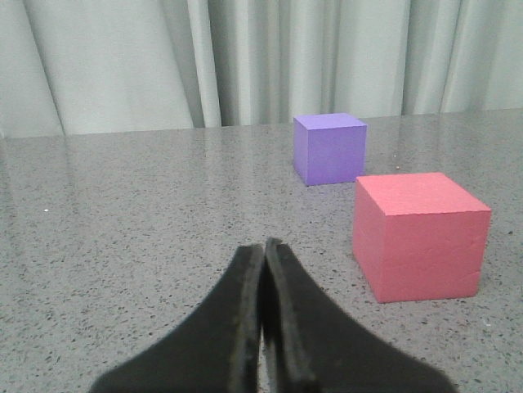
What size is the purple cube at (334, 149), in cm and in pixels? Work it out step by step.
Actual span ≈ 7.9 cm
Opposite edges: (293, 149), (365, 149)
Apparent span = 365 - 293 = 72 px
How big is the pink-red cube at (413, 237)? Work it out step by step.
Actual span ≈ 8.3 cm
Opposite edges: (353, 240), (487, 234)
Apparent span = sqrt((487 - 353)^2 + (240 - 234)^2) = 134 px
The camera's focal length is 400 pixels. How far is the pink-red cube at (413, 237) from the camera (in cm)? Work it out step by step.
Distance from the camera = focal length * actual span / apparent span = 400 * 8.3 / 134 = 24.8 cm
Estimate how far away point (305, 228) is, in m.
0.328
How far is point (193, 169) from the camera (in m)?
0.467
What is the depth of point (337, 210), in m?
0.357
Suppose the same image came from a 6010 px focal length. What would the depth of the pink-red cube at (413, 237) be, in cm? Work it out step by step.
Distance from the camera = focal length * actual span / apparent span = 6010 * 8.3 / 134 = 372.3 cm
